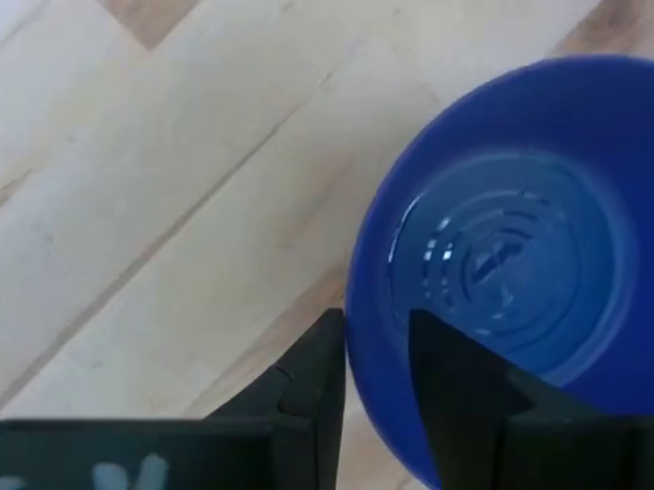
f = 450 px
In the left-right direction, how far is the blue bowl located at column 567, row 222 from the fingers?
6.1 centimetres to the right, roughly.
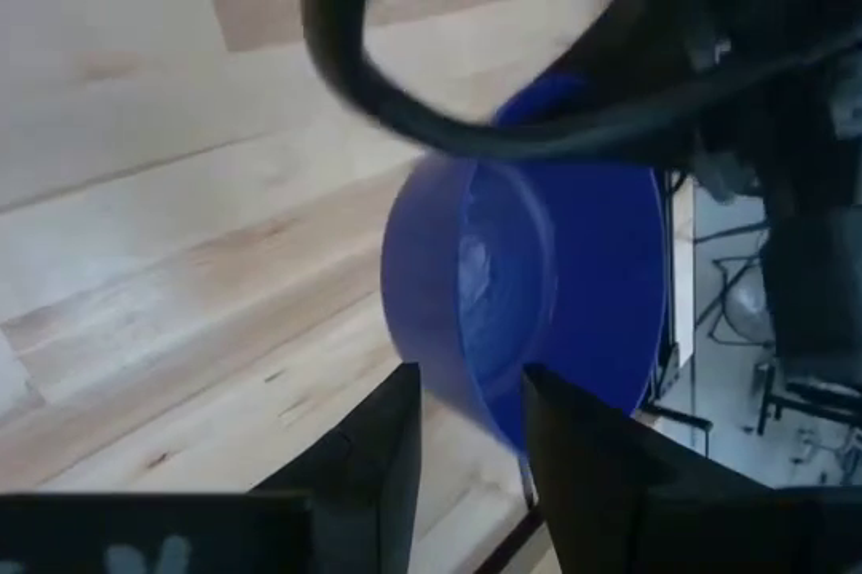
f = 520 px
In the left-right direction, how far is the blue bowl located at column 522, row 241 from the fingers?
2.8 centimetres to the right, roughly.
